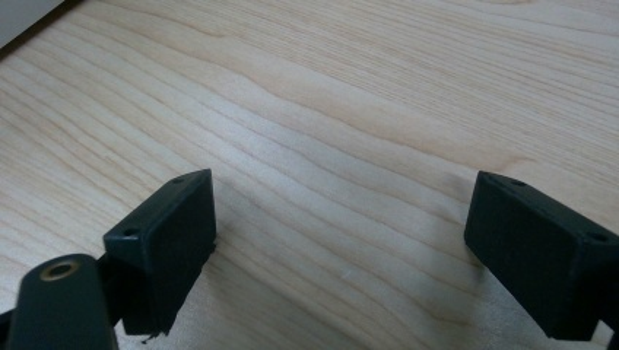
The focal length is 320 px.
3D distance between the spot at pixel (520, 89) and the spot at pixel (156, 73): 15.2 cm
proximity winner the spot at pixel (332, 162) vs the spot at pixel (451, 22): the spot at pixel (332, 162)
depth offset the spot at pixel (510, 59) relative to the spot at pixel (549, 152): 2.2 cm
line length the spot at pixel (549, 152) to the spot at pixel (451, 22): 7.5 cm
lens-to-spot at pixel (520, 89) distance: 13.0 cm
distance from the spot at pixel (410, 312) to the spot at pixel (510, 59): 11.8 cm
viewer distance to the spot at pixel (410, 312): 9.1 cm
